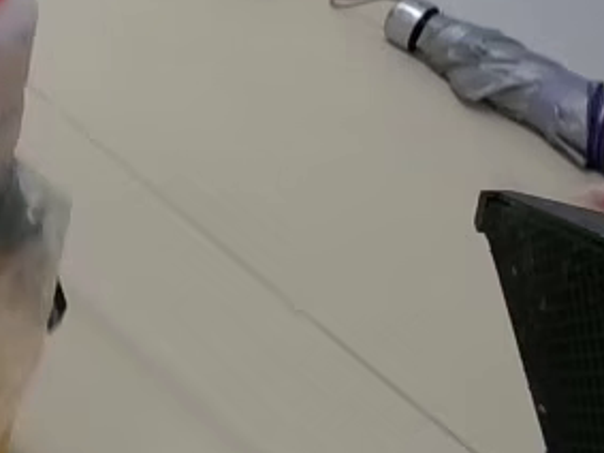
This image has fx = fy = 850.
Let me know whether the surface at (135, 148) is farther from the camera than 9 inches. Yes.
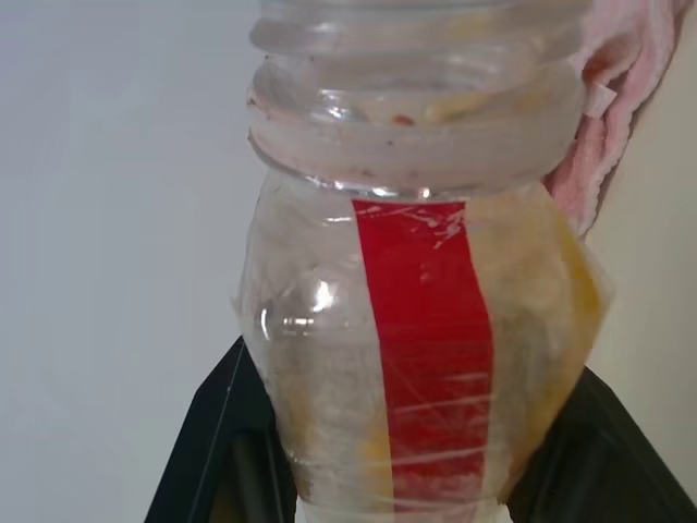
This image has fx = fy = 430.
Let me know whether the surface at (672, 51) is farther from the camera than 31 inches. No.
